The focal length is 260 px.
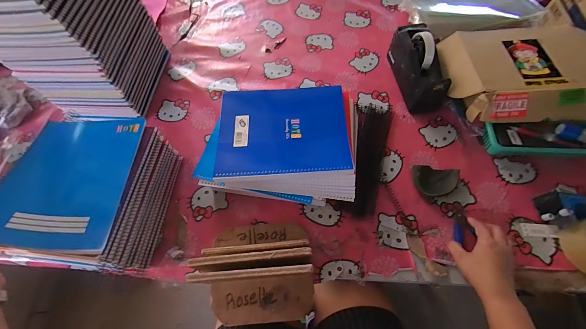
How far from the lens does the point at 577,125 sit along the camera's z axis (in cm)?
53.2

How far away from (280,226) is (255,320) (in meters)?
0.172

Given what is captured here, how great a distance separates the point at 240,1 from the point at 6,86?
0.737 metres

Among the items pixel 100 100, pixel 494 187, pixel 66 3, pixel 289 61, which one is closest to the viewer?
pixel 66 3

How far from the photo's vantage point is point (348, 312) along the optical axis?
0.485 metres

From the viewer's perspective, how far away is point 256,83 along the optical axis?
28.12 inches

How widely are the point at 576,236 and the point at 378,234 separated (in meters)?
0.347

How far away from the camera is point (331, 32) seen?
783 mm

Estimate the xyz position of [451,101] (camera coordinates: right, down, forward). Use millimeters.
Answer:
(381, -152, 627)

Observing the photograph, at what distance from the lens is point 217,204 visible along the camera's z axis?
0.564 m

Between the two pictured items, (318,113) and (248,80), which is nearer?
(318,113)

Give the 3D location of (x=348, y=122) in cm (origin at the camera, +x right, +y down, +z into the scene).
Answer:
(11.0, -8.4, 52.0)

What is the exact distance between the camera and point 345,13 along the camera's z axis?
0.806 meters

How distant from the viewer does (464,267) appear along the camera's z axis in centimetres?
43.6

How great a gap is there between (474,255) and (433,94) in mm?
347

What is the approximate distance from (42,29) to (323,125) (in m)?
0.522

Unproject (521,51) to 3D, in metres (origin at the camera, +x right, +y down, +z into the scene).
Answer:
(0.519, -0.257, 0.593)

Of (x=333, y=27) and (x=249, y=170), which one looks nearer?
(x=249, y=170)

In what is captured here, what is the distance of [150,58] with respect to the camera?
700 millimetres

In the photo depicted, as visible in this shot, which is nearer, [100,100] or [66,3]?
[66,3]

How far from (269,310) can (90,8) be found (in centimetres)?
66.5

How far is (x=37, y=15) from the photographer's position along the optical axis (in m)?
0.422

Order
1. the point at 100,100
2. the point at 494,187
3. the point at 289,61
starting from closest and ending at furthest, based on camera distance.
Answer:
1. the point at 494,187
2. the point at 100,100
3. the point at 289,61
